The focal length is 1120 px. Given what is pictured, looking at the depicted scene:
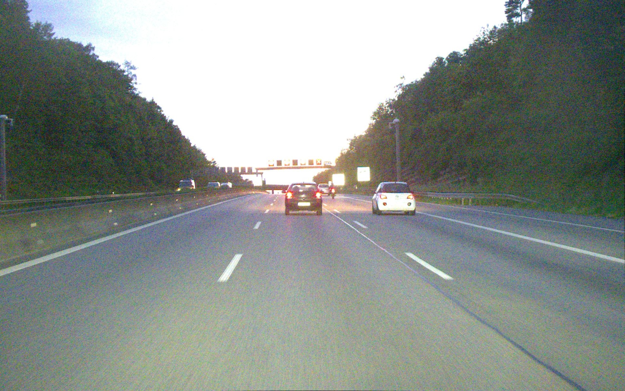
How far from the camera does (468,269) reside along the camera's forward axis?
1900 cm

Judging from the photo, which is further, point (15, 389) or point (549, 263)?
point (549, 263)

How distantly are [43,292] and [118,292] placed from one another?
3.27 feet

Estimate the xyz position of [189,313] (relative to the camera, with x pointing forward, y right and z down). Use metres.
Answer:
(12.58, -1.36, 1.37)

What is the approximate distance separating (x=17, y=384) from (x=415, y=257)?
1427cm

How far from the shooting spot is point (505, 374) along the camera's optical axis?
8760mm

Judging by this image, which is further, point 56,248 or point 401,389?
point 56,248

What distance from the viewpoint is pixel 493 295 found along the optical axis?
48.5ft

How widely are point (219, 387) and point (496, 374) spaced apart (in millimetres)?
2215

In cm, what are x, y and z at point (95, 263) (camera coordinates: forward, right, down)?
(2009, -388, 128)

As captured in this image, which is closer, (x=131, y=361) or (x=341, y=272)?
(x=131, y=361)

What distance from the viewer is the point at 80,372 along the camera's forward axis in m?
8.73

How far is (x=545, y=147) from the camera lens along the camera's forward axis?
77.5 m

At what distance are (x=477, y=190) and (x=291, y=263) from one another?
60205 millimetres

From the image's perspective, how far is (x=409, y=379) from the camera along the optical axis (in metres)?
8.43

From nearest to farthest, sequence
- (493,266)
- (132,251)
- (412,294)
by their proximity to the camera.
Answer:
1. (412,294)
2. (493,266)
3. (132,251)

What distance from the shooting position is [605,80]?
254 ft

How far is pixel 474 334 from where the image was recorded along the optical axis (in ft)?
36.0

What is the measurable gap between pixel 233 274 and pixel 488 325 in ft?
22.0

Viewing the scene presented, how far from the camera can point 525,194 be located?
65410 mm

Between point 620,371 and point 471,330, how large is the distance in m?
2.55

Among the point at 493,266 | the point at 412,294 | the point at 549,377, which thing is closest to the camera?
the point at 549,377

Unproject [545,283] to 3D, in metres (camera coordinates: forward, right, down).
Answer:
(16.56, 3.49, 1.35)
